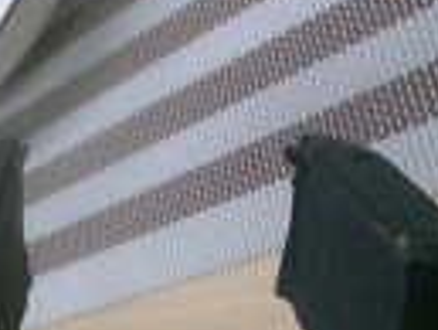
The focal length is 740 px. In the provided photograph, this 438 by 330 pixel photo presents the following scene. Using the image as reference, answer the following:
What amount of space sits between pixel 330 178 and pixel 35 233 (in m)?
0.147

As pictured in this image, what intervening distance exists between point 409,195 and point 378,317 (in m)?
0.014

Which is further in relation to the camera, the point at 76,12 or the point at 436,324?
the point at 76,12

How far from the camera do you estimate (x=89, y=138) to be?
0.213 metres

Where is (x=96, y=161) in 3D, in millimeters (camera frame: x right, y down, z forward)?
(-35, -1, 209)

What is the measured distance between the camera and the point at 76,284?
0.669 ft

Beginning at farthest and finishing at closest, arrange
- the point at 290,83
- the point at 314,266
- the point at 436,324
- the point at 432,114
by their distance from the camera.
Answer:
the point at 290,83, the point at 432,114, the point at 314,266, the point at 436,324

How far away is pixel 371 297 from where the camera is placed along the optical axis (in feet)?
0.264

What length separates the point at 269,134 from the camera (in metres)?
0.175

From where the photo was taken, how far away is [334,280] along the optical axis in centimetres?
9.0

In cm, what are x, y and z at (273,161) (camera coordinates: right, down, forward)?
(1.2, -0.1, 17.3)

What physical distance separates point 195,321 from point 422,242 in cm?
10.9

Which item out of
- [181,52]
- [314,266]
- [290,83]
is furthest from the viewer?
[181,52]

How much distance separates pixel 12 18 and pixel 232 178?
0.248 ft

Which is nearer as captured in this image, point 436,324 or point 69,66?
point 436,324

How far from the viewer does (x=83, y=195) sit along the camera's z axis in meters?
0.209

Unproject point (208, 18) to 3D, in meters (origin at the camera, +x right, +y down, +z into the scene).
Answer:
(-0.003, -0.038, 0.194)

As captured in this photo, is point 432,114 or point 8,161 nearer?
point 8,161

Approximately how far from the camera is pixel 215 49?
19.0cm

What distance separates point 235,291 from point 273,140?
0.035 meters

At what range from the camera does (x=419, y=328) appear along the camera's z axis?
0.075 metres

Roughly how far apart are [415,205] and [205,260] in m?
0.100

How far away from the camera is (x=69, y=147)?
0.218m
